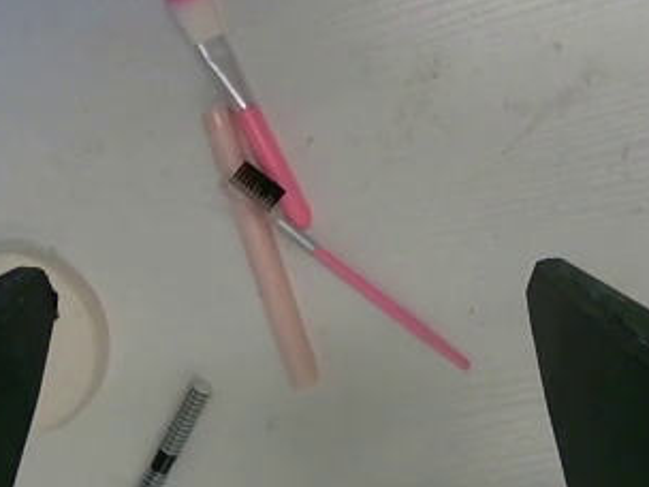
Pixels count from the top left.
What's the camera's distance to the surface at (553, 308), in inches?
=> 5.3 inches
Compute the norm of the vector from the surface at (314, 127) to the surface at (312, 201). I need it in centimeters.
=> 3.3 centimeters
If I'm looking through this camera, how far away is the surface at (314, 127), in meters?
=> 0.370 meters
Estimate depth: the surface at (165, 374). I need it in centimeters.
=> 39.9 centimeters
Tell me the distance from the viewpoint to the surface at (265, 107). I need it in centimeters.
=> 37.2 centimeters
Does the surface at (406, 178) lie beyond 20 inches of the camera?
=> nope
